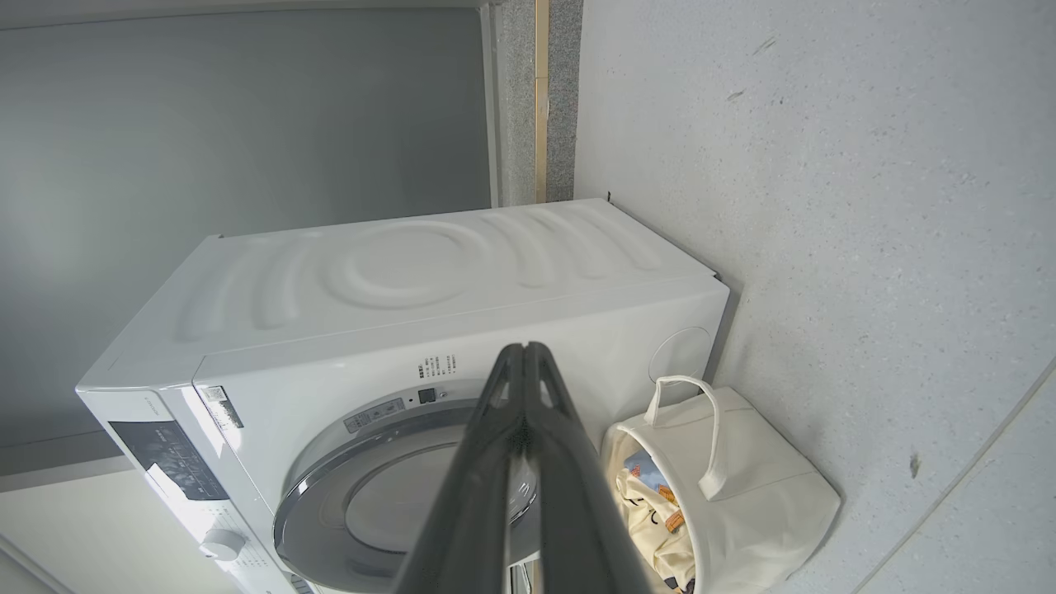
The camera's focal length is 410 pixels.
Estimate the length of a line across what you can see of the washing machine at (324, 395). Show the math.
Real span ≈ 86.9 cm
Edges: (167, 505), (605, 202)
Apparent span = √((605 − 167)² + (505 − 202)²) = 533 px
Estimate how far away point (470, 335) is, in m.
0.50
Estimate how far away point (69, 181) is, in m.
0.99
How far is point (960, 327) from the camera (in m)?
0.35
